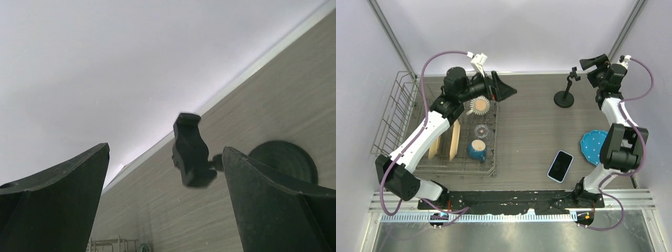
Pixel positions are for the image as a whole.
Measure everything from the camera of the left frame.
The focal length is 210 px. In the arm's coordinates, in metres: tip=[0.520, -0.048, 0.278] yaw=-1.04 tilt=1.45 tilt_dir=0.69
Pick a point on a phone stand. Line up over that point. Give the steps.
Phone stand: pixel (190, 152)
Spot straight below the gripper: (307, 193)
Offset right in the image ≈ -0.021 m
Offset up in the image ≈ 0.016 m
Image right, in the arm's axes = (cos(yaw), sin(yaw)) = (cos(-1.04), sin(-1.04)) = (0.506, -0.862)
Image up, in the arm's axes = (-sin(yaw), cos(yaw)) = (0.862, 0.506)
Move = offset right · image right + offset up · image up = -0.021 · (0.506, -0.862) + 0.016 · (0.862, 0.506) = (0.003, 0.026) m
Goal = tip + move = (0.520, -0.048) + (0.003, 0.026) = (0.523, -0.022) m
Distance to move = √(0.003² + 0.026²) = 0.026 m
Lined up before the move (within 0.02 m)? 0.026 ≥ 0.02, so no
